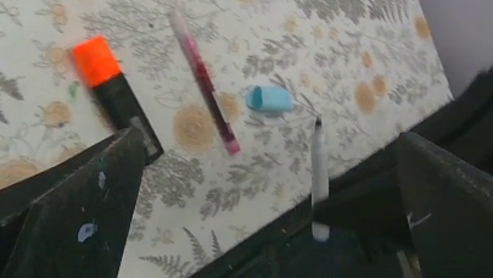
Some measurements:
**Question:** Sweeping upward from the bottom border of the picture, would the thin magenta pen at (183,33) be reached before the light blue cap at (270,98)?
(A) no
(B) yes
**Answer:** (A)

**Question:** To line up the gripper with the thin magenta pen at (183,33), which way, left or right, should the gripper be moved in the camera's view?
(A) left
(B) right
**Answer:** (A)

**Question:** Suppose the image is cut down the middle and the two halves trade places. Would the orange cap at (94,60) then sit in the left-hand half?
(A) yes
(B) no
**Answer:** (B)

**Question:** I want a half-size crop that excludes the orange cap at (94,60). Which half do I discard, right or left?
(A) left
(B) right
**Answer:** (A)

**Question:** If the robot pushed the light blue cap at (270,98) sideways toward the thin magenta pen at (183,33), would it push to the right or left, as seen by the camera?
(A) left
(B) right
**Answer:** (A)

